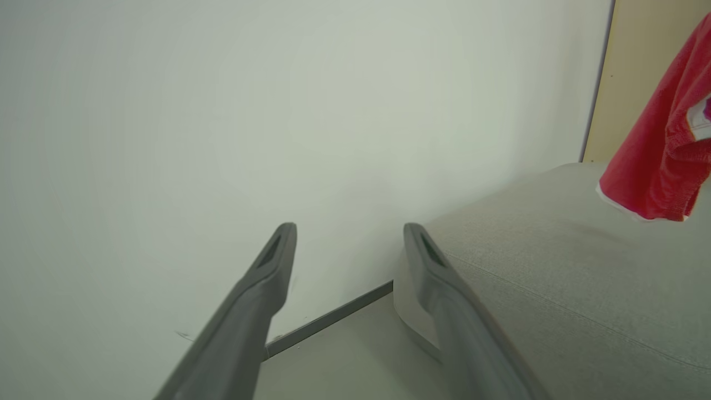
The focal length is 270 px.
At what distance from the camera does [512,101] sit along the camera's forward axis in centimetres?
104.4

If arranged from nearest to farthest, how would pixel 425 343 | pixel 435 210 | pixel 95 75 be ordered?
pixel 95 75, pixel 425 343, pixel 435 210

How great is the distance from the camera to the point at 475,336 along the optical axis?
6.0 cm

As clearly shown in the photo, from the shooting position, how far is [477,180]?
105.8cm

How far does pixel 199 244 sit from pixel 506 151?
45.36 inches

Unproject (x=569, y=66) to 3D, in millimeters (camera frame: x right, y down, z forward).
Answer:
(994, -678, 1206)

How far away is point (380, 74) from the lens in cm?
69.2

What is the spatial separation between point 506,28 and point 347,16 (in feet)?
2.116

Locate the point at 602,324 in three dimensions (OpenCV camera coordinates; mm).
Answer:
(348, 158, 364)

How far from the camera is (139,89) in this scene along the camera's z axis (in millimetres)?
453

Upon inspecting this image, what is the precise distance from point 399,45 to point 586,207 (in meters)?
0.625

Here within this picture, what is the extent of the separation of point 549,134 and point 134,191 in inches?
63.09

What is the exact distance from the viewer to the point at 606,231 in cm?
52.7

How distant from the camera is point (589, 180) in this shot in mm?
873

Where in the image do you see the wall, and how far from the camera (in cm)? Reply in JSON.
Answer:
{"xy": [167, 111], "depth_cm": 48.4}

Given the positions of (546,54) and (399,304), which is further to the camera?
(546,54)

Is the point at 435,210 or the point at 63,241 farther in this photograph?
the point at 435,210

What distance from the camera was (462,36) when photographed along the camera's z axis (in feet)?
2.636
